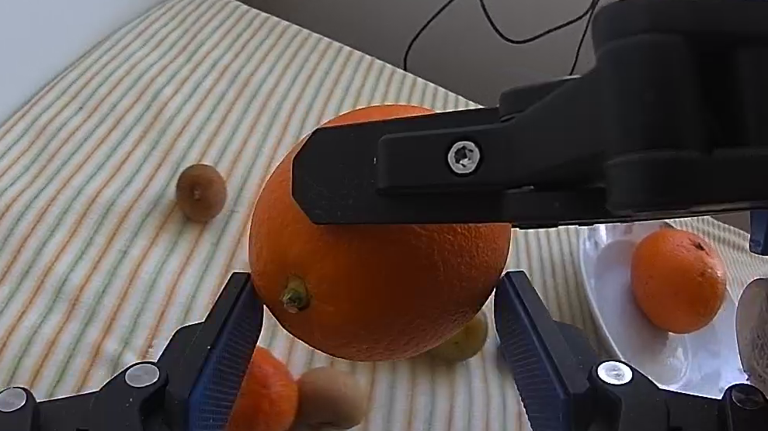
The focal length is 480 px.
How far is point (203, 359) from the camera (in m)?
0.08
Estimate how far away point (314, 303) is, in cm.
9.7
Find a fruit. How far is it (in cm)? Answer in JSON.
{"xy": [676, 266], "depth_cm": 25.5}
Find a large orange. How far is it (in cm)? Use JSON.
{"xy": [366, 294], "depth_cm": 9.5}
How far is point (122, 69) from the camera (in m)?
0.28
